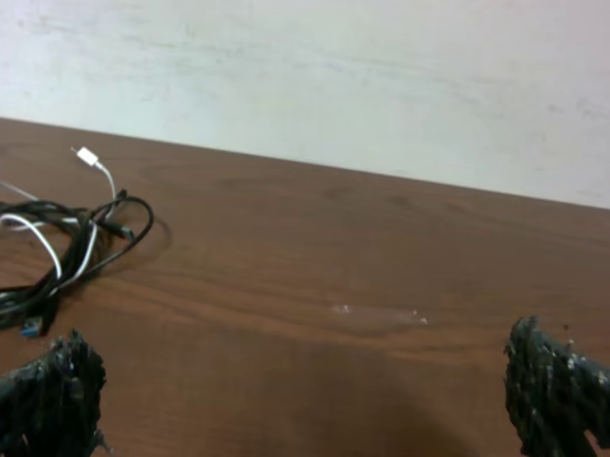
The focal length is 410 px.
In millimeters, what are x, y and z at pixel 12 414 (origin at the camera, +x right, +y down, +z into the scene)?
(-49, 31, 67)

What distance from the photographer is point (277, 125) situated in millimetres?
590

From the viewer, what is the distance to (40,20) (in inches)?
21.17

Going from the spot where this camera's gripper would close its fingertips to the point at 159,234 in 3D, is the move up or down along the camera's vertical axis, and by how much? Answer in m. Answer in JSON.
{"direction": "up", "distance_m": 0.029}

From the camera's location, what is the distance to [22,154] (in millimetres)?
542

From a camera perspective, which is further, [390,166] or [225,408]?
[390,166]

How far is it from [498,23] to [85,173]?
0.55m

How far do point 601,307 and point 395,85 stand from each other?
0.35m

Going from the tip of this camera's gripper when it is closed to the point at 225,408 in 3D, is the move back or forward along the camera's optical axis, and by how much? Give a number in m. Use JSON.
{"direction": "forward", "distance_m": 0.171}

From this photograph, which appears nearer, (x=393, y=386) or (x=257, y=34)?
(x=393, y=386)

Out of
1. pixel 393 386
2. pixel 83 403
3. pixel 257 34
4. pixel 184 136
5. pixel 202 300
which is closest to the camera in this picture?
pixel 83 403

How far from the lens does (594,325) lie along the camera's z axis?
0.38 metres

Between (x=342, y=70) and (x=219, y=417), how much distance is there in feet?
1.47

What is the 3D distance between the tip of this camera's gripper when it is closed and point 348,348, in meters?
0.24

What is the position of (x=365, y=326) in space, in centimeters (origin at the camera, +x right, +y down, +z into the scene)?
(5.0, 8.1, 34.2)

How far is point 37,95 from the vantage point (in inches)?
23.30

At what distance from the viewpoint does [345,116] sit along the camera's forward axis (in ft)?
1.89

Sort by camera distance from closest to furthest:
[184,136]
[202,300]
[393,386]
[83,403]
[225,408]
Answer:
[83,403], [225,408], [393,386], [202,300], [184,136]

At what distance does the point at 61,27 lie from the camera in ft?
1.77

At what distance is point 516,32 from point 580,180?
239mm

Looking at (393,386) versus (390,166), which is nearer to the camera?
(393,386)

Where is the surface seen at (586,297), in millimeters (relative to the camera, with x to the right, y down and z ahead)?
(277, 68, 412)

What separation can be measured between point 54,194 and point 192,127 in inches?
8.45

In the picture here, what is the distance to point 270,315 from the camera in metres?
0.34

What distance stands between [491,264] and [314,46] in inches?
13.47

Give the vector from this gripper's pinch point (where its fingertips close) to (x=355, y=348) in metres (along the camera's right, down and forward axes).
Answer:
(0.042, 0.059, 0.227)

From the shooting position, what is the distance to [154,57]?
55.2 centimetres
